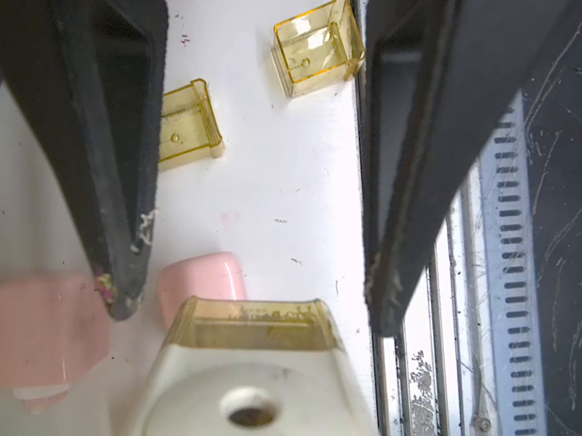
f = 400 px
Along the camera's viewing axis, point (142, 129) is 0.09m out.
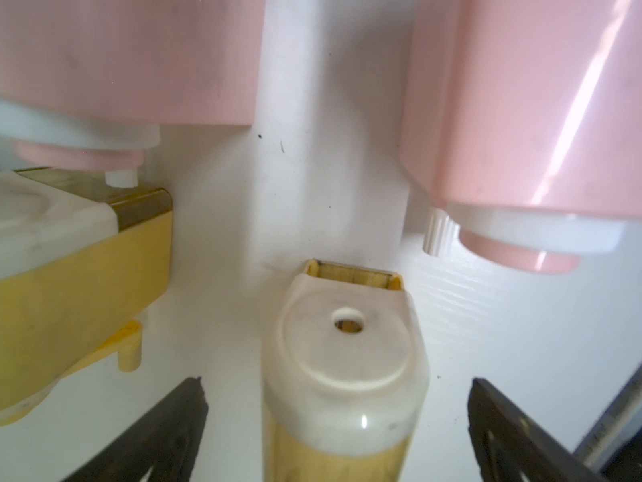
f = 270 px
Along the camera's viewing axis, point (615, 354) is 0.13m out.
